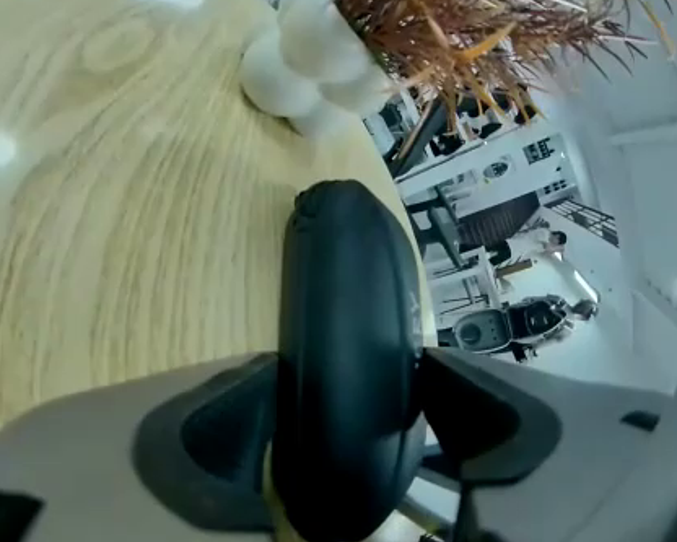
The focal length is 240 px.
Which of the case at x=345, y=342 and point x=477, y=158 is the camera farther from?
point x=477, y=158

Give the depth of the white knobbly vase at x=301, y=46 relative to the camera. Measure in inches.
3.9

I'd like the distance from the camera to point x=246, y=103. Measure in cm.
13.3

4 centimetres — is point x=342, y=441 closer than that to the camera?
No

